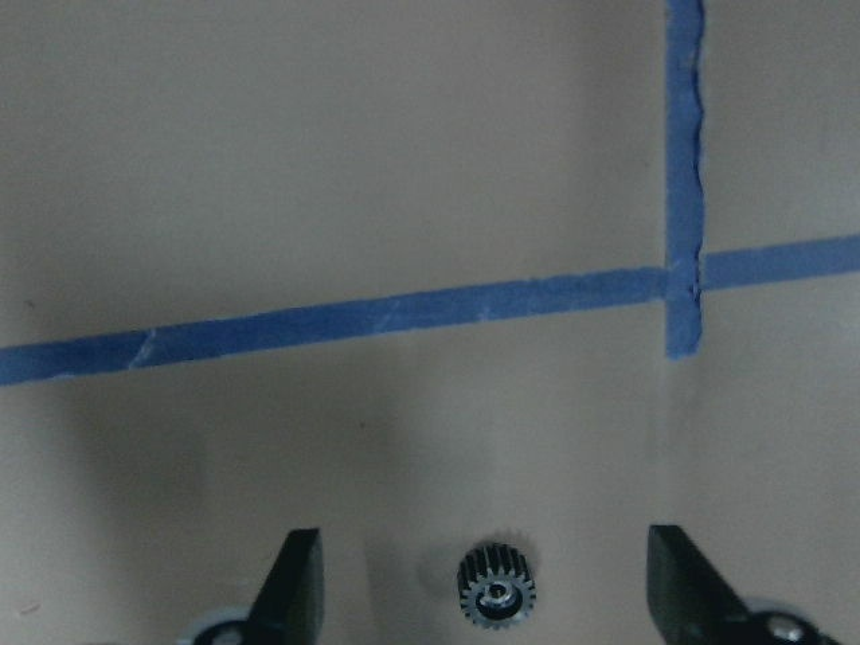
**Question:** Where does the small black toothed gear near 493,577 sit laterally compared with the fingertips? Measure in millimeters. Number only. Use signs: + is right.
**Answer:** 4

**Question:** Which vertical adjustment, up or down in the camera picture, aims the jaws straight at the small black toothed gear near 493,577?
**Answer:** down

